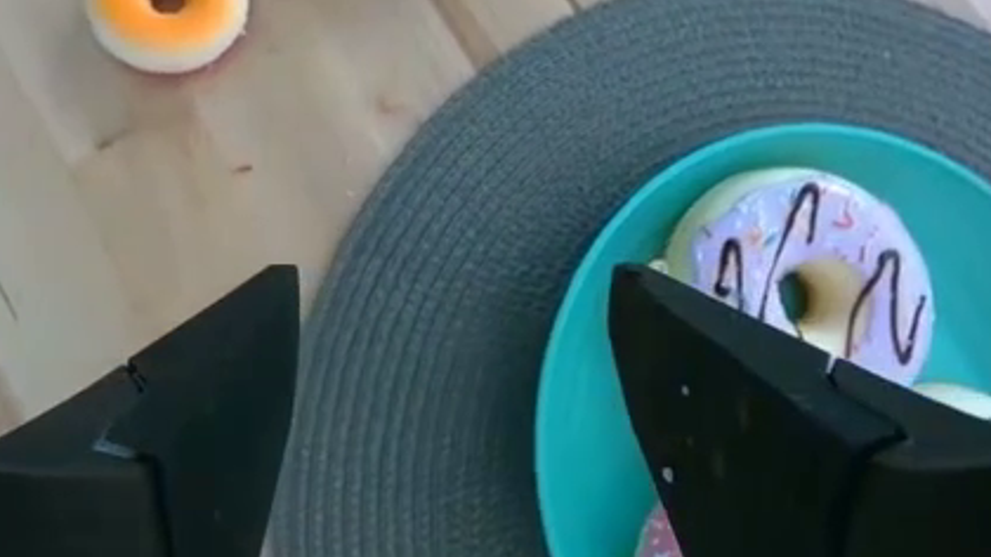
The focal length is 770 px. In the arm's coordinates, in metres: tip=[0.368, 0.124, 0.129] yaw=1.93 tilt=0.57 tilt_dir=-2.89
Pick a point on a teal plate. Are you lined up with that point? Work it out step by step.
Teal plate: pixel (595, 392)
Where the gripper would land: (403, 321)
Error right in the image ~ 0.059 m
Error up in the image ~ -0.022 m
Image right, in the arm's axes = (cos(yaw), sin(yaw)) = (cos(1.93), sin(1.93)) = (-0.352, 0.936)
Image up, in the arm's axes = (-sin(yaw), cos(yaw)) = (-0.936, -0.352)
Move = error right * image right + error up * image up = 0.059 * (-0.352, 0.936) + (-0.022) * (-0.936, -0.352) = (0.000, 0.063) m
New position = tip + move = (0.368, 0.124) + (0.000, 0.063) = (0.368, 0.187) m
Length of the move = sqrt(0.000**2 + 0.063**2) = 0.063 m
Lined up (within 0.02 m)? 0.063 >= 0.02, so no
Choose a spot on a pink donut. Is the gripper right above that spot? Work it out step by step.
Pink donut: pixel (803, 286)
Where the gripper would land: (403, 321)
Error right in the image ~ 0.123 m
Error up in the image ~ 0.010 m
Image right, in the arm's axes = (cos(yaw), sin(yaw)) = (cos(1.93), sin(1.93)) = (-0.352, 0.936)
Image up, in the arm's axes = (-sin(yaw), cos(yaw)) = (-0.936, -0.352)
Move = error right * image right + error up * image up = 0.123 * (-0.352, 0.936) + 0.010 * (-0.936, -0.352) = (-0.053, 0.112) m
New position = tip + move = (0.368, 0.124) + (-0.053, 0.112) = (0.315, 0.236) m
Length of the move = sqrt((-0.053)**2 + 0.112**2) = 0.124 m
Lined up (within 0.02 m)? 0.124 >= 0.02, so no
